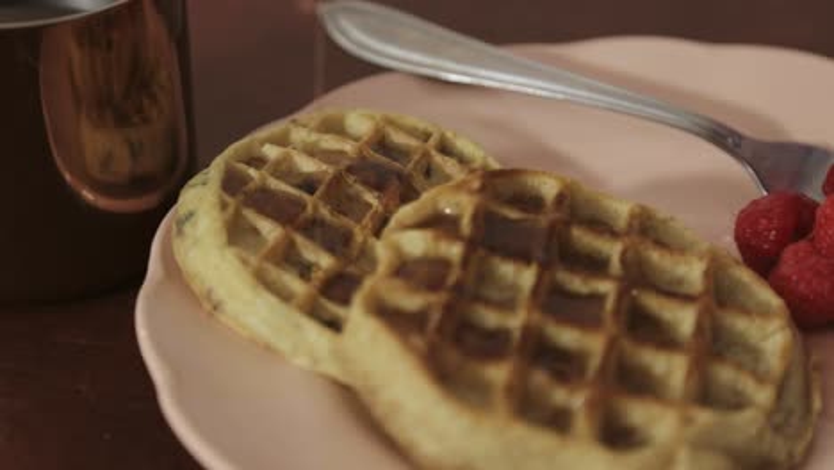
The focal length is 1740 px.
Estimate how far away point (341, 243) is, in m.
0.441
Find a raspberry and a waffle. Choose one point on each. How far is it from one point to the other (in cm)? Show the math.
Raspberry: pixel (772, 226), depth ≈ 47.1 cm
Waffle: pixel (305, 221), depth ≈ 44.6 cm
Difference in the image plane ≈ 12.5 cm
Depth difference = 47.1 − 44.6 = 2.5 cm
Distance = √(difference in the image plane² + depth difference²) = √(12.5² + 2.5²) = 12.7 cm
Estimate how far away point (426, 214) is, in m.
0.436
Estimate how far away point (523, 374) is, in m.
0.394
